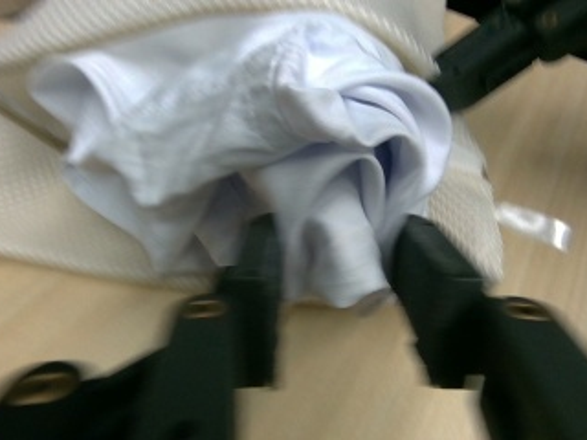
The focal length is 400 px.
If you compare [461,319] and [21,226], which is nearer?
[461,319]

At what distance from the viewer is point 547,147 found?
267mm

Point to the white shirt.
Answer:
(283, 138)

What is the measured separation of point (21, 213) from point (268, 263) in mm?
160

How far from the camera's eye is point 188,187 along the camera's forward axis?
11.1cm

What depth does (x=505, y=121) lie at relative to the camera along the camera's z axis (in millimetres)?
281

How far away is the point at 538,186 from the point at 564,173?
0.026 metres

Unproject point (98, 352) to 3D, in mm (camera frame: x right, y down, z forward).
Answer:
(-81, 56, 167)

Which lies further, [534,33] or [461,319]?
[534,33]

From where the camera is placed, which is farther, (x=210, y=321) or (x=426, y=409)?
(x=426, y=409)

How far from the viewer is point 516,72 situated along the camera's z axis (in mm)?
166

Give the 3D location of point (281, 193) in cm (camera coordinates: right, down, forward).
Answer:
(-0.3, -0.6, 9.6)

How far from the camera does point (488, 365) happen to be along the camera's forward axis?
0.064 meters

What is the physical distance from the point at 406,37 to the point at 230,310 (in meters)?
0.134

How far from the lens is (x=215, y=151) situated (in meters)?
0.101

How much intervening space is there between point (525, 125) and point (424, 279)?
260mm

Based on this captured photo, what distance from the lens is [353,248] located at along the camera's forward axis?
89 mm

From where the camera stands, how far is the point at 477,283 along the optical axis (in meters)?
0.069
